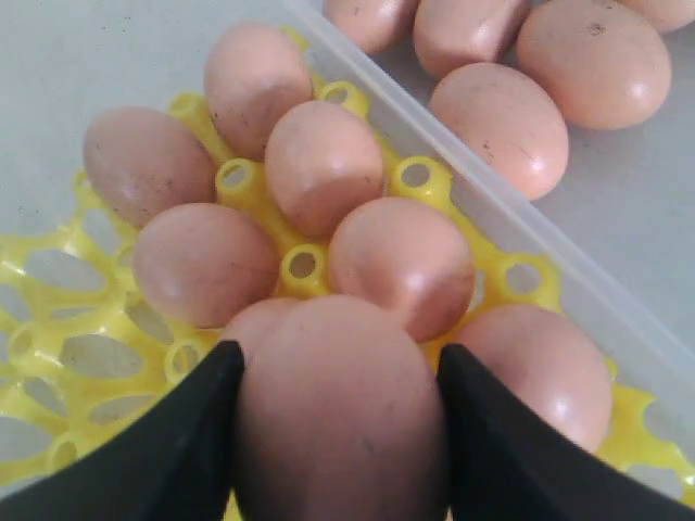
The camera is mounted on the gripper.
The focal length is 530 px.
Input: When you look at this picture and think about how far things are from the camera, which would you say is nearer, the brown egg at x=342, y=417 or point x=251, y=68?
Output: brown egg at x=342, y=417
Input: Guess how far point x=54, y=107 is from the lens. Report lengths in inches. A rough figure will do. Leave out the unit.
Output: 12
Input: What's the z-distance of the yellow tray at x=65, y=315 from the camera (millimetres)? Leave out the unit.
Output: 219
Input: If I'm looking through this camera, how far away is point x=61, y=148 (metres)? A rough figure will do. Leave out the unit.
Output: 0.30
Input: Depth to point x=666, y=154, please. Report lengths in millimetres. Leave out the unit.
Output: 204
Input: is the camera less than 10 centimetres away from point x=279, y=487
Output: yes
